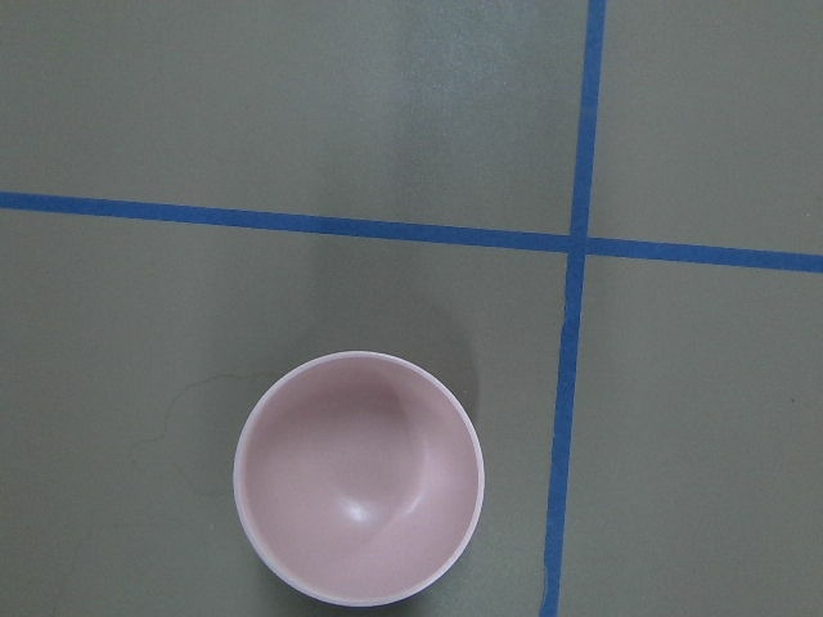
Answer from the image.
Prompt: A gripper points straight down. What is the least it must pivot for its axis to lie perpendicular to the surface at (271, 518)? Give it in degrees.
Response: 73°

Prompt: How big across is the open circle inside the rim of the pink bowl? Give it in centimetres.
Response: 11.5 cm

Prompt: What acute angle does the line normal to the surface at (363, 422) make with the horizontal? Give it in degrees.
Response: 84°

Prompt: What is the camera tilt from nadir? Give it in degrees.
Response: 3°

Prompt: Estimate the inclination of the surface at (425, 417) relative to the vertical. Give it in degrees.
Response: 31°

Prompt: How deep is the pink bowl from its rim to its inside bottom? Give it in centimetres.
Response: 6.1 cm

